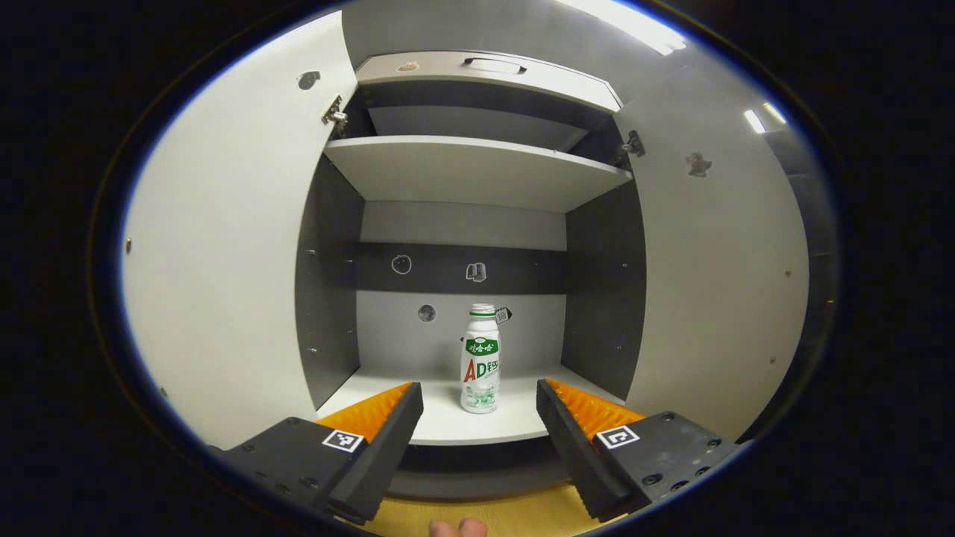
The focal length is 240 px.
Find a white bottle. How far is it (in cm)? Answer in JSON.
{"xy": [480, 358], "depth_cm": 34.1}
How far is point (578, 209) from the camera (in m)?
0.539
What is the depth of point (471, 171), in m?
0.379
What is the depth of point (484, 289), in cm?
57.4
